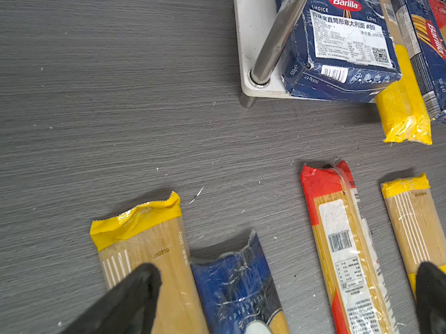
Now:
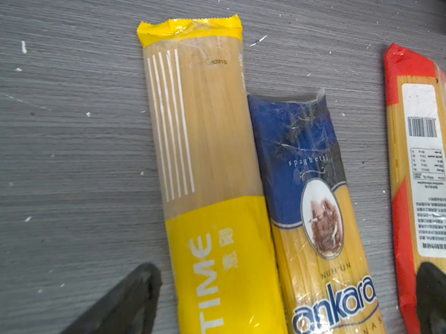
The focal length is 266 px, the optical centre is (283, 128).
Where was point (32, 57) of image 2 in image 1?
[3, 290]
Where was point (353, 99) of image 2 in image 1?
[282, 219]
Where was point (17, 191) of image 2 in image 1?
out of view
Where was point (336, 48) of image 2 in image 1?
[264, 176]
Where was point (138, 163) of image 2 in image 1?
out of view
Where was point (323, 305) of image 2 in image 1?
out of view
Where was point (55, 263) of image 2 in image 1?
out of view
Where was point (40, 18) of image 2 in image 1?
[3, 250]
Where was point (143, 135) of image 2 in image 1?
hidden
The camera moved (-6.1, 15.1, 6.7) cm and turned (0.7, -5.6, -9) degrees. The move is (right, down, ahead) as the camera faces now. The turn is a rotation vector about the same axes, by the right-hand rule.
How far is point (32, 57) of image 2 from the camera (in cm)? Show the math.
In image 1: (3, 290)
Lens distortion: small, but non-square pixels can throw off triangulation
Depth ≈ 19.9 cm
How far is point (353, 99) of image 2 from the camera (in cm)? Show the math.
In image 1: (282, 219)
Lens distortion: small, but non-square pixels can throw off triangulation
Depth ≈ 29.2 cm
